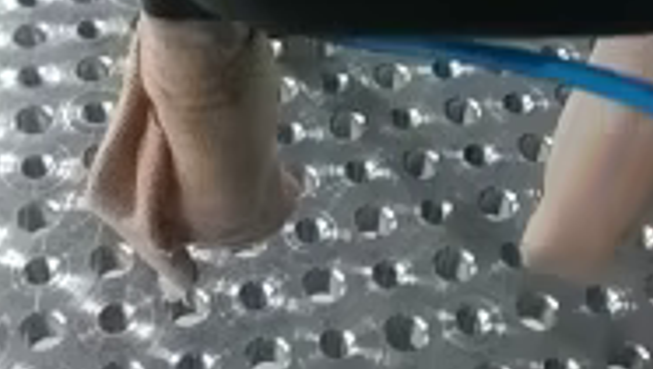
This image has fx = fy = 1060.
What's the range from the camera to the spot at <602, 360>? Relative to the camera, the spot at <602, 360> sits at a depth of 0.21 m.
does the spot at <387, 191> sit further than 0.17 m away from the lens Yes
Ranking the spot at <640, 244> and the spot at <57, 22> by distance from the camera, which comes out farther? Comparing the spot at <640, 244> with the spot at <57, 22>, the object at greater depth is the spot at <57, 22>.
